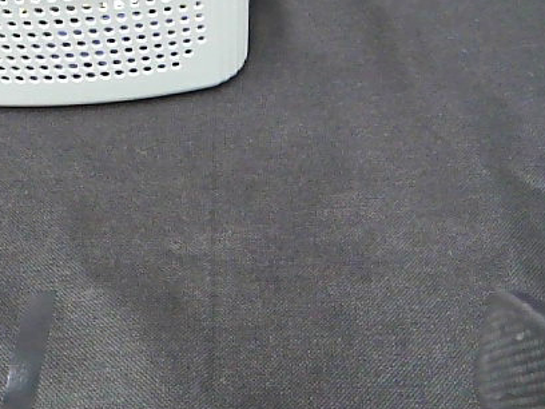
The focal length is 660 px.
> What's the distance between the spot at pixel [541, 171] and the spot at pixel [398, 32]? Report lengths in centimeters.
roughly 16.2 cm
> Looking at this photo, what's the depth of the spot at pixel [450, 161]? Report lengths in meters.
About 0.462 m.
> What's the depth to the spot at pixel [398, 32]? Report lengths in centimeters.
That's 53.8 cm.
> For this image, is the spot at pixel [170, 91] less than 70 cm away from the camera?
Yep
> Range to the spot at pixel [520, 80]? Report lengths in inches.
Depth: 19.9 in.
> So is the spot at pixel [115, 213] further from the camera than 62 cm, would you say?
Nope
